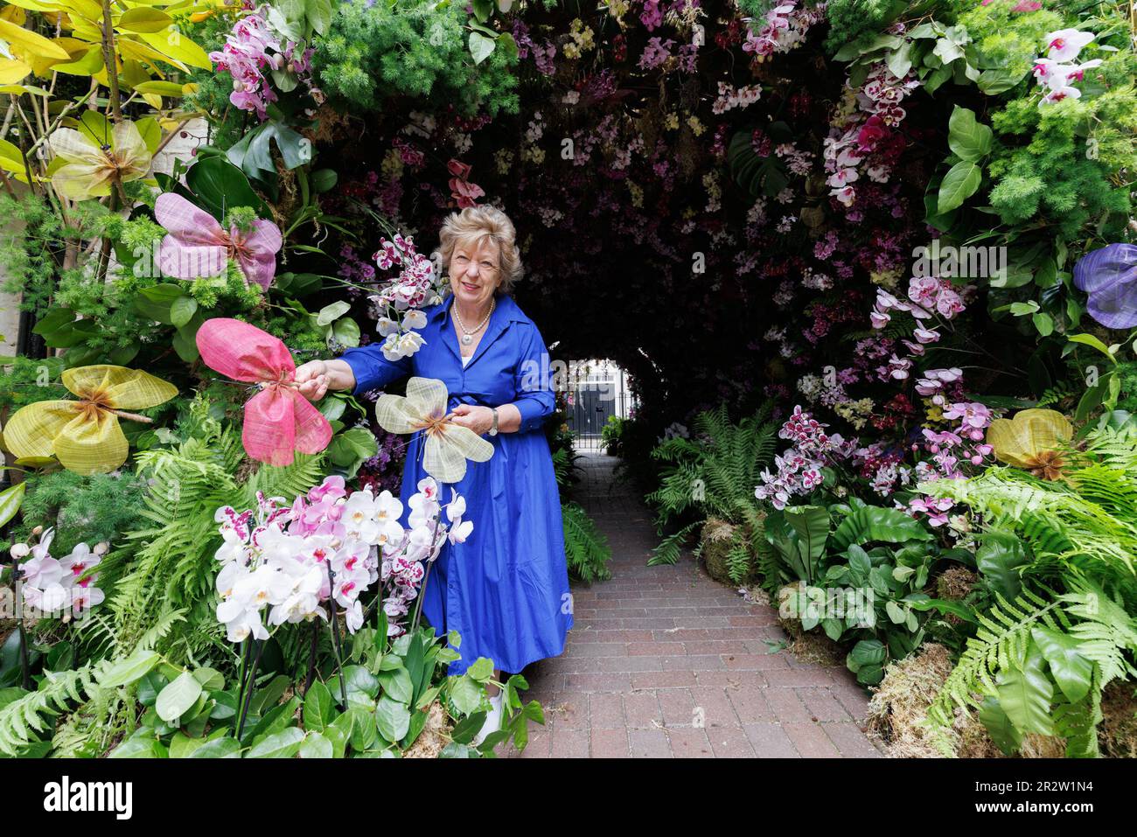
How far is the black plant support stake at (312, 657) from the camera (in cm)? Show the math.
Edge pixels: (318, 619), (307, 691)
Actual size ≈ 17.7 cm
Size in pixels = √((318 - 307)² + (691 - 619)²) = 73 px
Focal length ≈ 490 px
Depth = focal length · actual size / size in pixels = 490 · 17.7 / 73 = 118.8 cm
